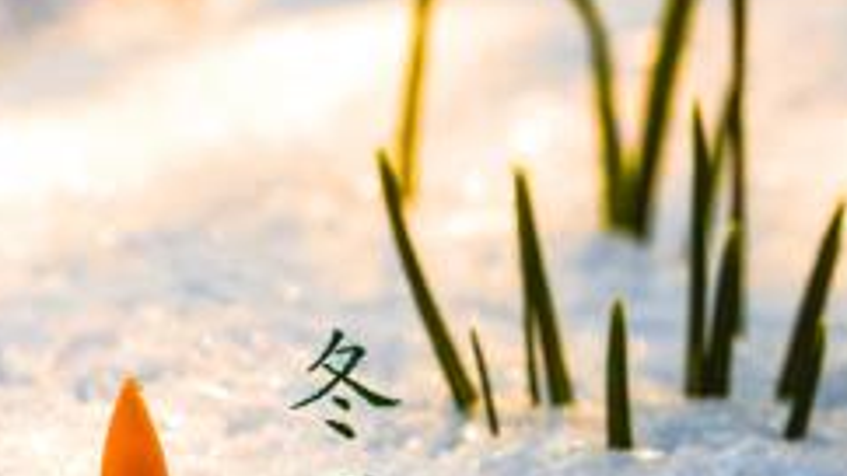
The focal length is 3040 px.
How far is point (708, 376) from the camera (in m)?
0.61
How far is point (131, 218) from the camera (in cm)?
73.4
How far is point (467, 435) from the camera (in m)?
0.59
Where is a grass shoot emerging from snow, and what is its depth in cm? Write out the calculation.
Position in the image: (425, 292)
Endpoints: (376, 155), (467, 414)
Size in pixels = √((467 − 376)² + (414 − 155)²) = 275 px
Actual size ≈ 5.3 cm
Depth = focal length × actual size / size in pixels = 3040 × 5.3 / 275 = 58.6 cm
